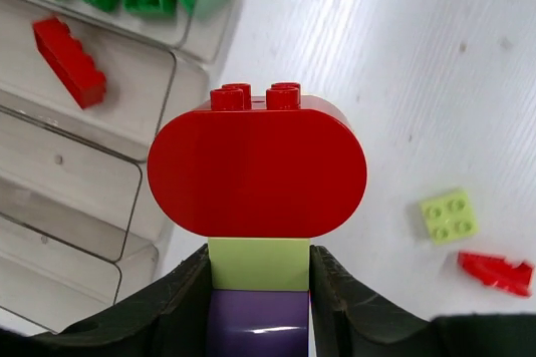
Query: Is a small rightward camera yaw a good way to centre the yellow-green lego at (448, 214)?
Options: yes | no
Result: yes
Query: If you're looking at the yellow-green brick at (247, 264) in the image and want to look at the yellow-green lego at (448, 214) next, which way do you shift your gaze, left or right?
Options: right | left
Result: right
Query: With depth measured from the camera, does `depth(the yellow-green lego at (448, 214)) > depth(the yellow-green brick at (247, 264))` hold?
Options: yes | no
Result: yes
